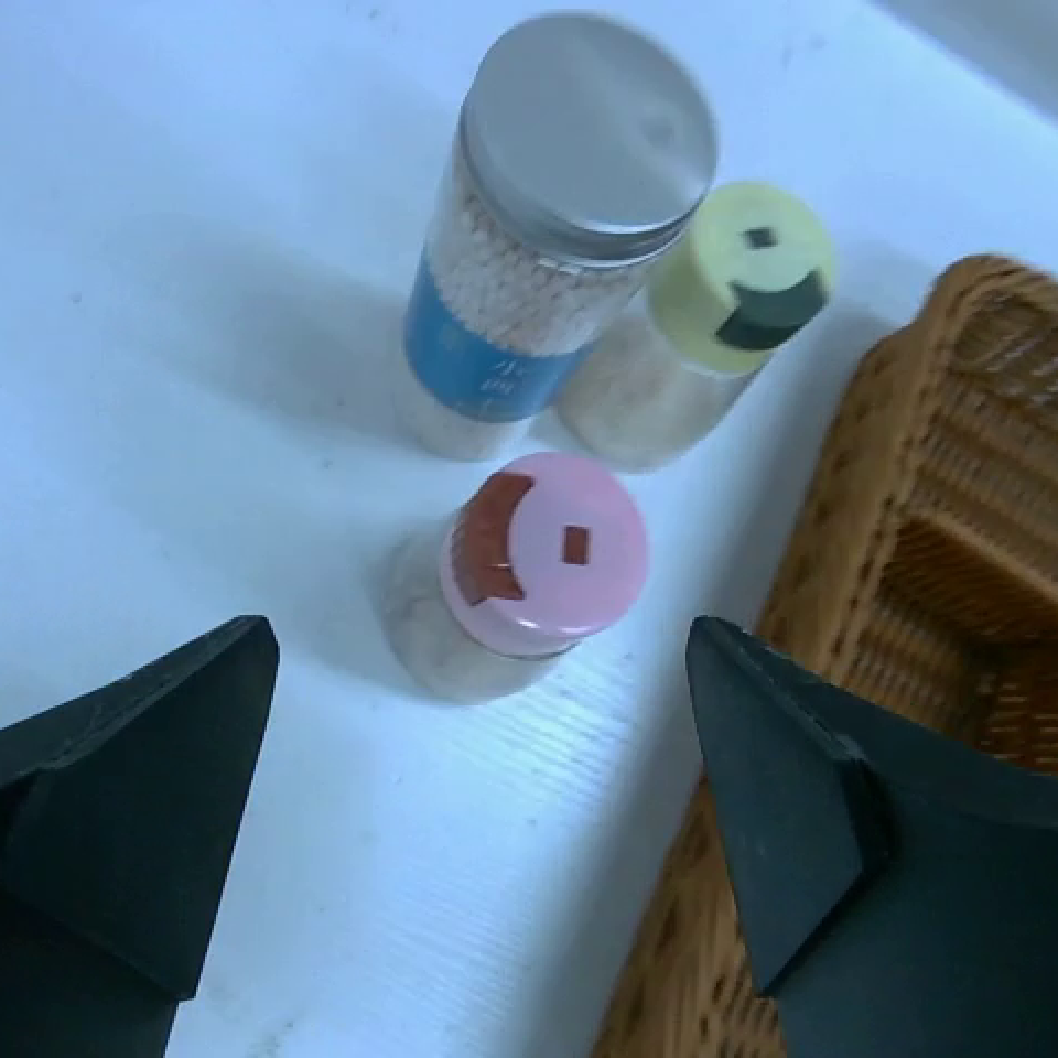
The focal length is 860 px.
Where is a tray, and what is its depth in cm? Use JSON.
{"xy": [1003, 563], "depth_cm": 29.1}
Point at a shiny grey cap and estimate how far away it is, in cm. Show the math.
Pixel: (589, 142)
Edges: (475, 85), (701, 198)
Span in pixels = √((701 − 475)² + (198 − 85)²) = 253 px
Actual span ≈ 5.5 cm
Depth = focal length × actual span / span in pixels = 860 × 5.5 / 253 = 18.7 cm
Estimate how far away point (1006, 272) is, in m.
0.327
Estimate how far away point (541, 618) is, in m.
0.202
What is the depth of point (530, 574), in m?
0.203
